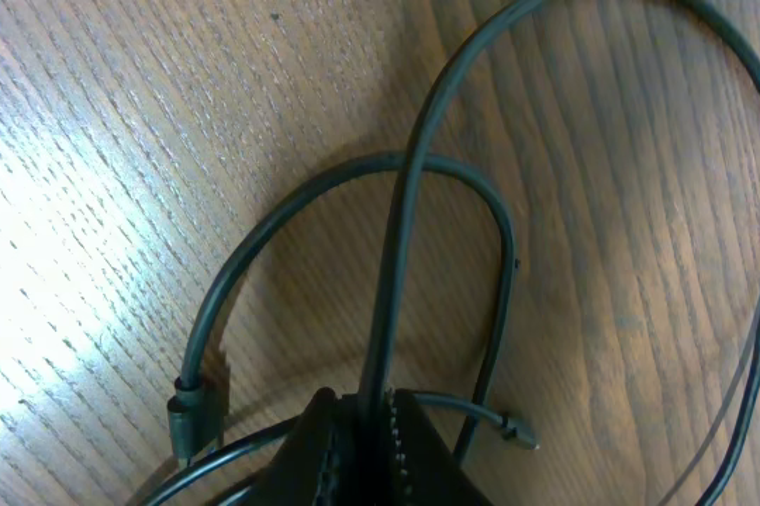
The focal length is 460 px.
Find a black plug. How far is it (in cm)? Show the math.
Pixel: (194, 405)
Edges: (169, 423), (221, 423)
Apparent span = 221 - 169 = 52 px
Real span ≈ 1.6 cm
Distance from the camera = focal length × real span / apparent span = 460 × 1.6 / 52 = 14.2 cm
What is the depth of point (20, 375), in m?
0.125
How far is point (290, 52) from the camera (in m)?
0.125
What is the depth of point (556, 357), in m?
0.178
